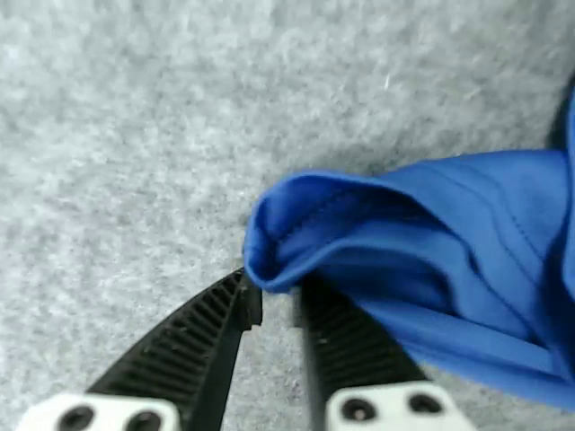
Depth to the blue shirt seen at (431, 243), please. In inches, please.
It's 4.2 inches away.
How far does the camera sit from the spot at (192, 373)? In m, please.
Around 0.083 metres.
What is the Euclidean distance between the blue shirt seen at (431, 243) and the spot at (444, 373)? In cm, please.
It comes to 5.9 centimetres.
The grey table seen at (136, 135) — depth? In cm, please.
The grey table seen at (136, 135) sits about 10.2 centimetres away.
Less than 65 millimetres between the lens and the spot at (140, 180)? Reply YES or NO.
NO
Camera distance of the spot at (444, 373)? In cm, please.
Roughly 13.8 centimetres.
